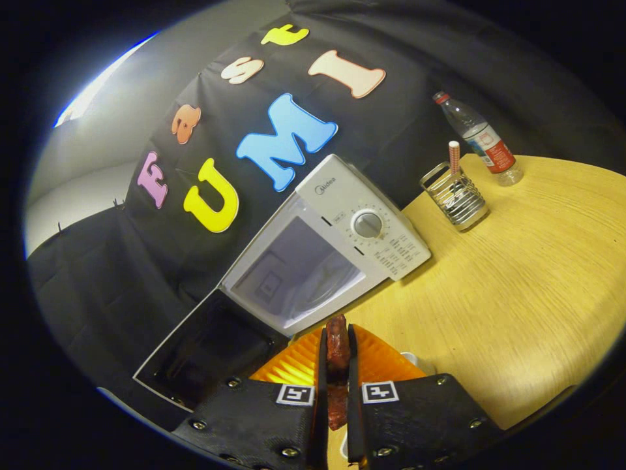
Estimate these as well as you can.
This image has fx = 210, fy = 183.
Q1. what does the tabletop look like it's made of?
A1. Light wood or wood-effect laminate

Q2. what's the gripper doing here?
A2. It's holding a reddish-brown object in front of an open microwave, maybe to put it inside.

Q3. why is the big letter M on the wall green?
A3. The M isn't green, it's blue.

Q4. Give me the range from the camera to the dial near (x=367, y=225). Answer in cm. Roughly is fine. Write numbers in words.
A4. twenty-nine centimetres

